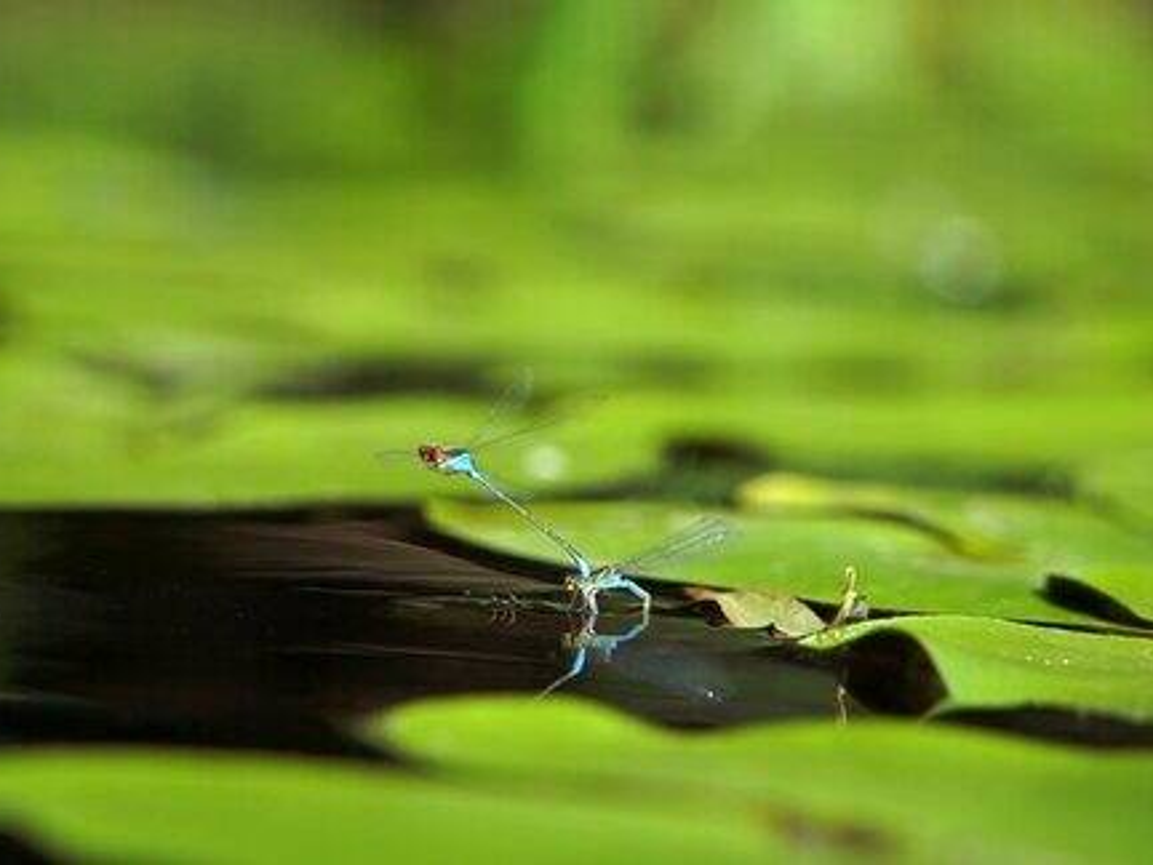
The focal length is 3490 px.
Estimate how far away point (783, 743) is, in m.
0.495
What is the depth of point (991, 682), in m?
0.544
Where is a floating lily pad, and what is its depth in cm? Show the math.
Pixel: (775, 556)
Opposite edges: (428, 508), (1090, 620)
Apparent size = sqrt((1090 - 428)^2 + (620 - 508)^2) = 671 px
Actual size: about 12.5 cm
Distance from the camera = focal length * actual size / apparent size = 3490 * 12.5 / 671 = 65.0 cm
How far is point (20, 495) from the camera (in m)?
0.686
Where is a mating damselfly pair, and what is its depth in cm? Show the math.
Pixel: (580, 561)
Opposite edges: (423, 444), (657, 564)
Apparent size = sqrt((657 - 423)^2 + (564 - 444)^2) = 263 px
Actual size: about 4.9 cm
Distance from the camera = focal length * actual size / apparent size = 3490 * 4.9 / 263 = 65.0 cm
